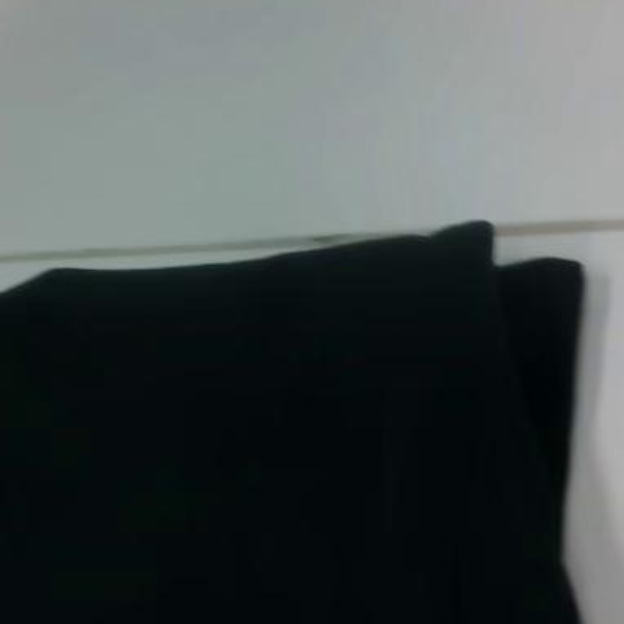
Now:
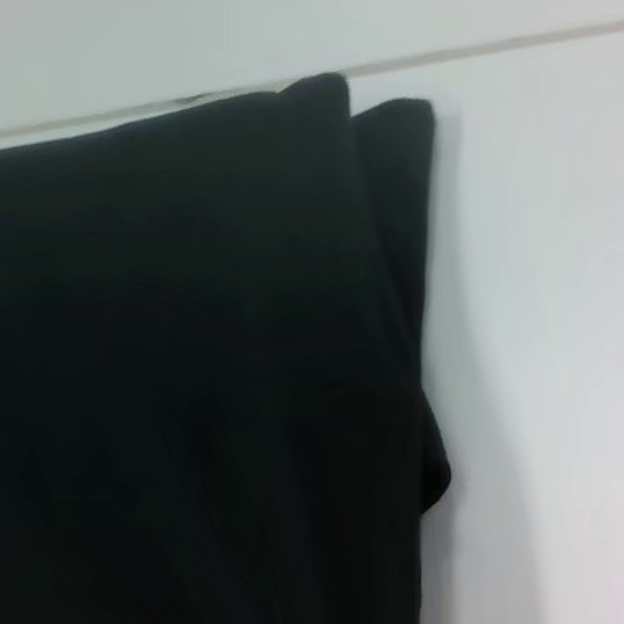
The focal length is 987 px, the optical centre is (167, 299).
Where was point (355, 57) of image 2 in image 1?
[498, 205]
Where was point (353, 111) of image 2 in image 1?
[501, 260]
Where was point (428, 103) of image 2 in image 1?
[578, 265]
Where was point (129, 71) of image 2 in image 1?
[266, 194]
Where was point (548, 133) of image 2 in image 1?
out of view
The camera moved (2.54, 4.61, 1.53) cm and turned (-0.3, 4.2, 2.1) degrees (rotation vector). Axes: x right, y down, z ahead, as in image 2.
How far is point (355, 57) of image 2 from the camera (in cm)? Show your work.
Same point in image 1: (498, 205)
Lens distortion: small
Without the rotation = (498, 205) rotated by (0.3, -4.2, -2.1) degrees = (416, 191)
Disparity in y = 191 - 57 = 134 px
Pixels from centre = 191 - 299 = -108 px
Depth = (focal length * move down - pixels from centre * move ahead) / disparity = (987 * 4.61 - (-108) * 1.53) / 134 = (4550.07 - (-165.24)) / 134 = 4715.31 / 134 = 35.2 cm
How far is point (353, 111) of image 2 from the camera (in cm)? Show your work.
Same point in image 1: (501, 260)
Lens distortion: small
Without the rotation = (501, 260) rotated by (0.3, -4.2, -2.1) degrees = (421, 245)
Disparity in y = 245 - 111 = 134 px
Pixels from centre = 245 - 299 = -54 px
Depth = (focal length * move down - pixels from centre * move ahead) / disparity = (987 * 4.61 - (-54) * 1.53) / 134 = (4550.07 - (-82.62)) / 134 = 4632.69 / 134 = 34.6 cm
